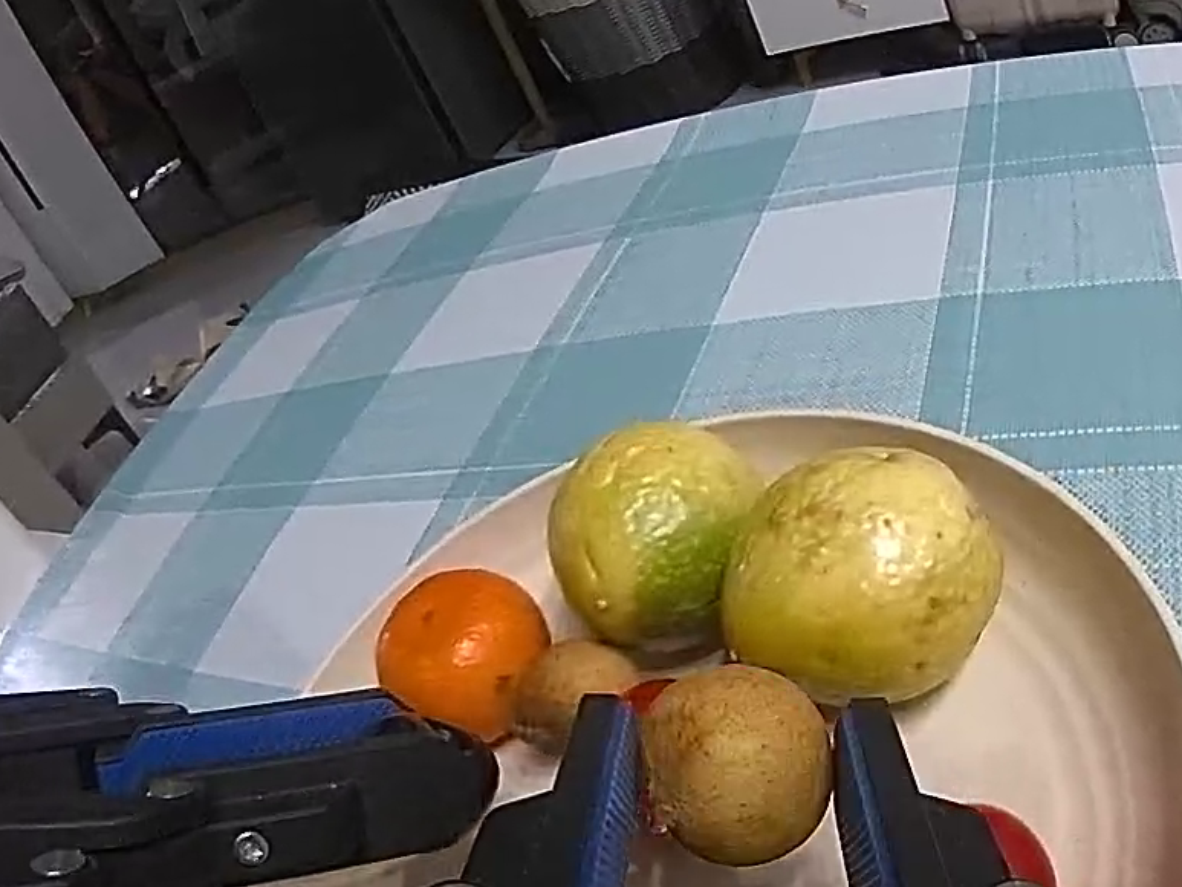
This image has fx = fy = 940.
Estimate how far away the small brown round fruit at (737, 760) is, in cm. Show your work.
Real size ≈ 2.7 cm
Opposite edges: (727, 665), (749, 866)
Apparent size = √((749 - 727)² + (866 - 665)²) = 202 px
Distance from the camera = focal length · real size / apparent size = 940 · 2.7 / 202 = 12.6 cm
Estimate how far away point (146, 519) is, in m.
0.37
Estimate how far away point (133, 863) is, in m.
0.09
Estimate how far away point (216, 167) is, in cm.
222.2
